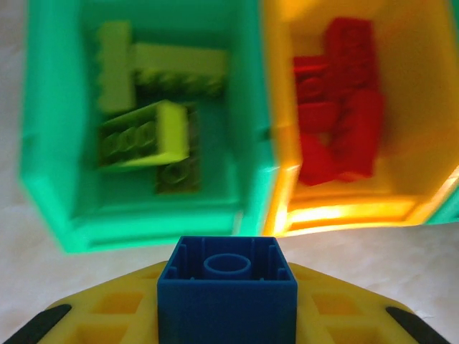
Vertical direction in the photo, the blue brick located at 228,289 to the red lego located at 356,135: up.
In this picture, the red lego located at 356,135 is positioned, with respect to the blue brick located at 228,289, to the right.
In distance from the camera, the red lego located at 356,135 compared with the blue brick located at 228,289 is farther.
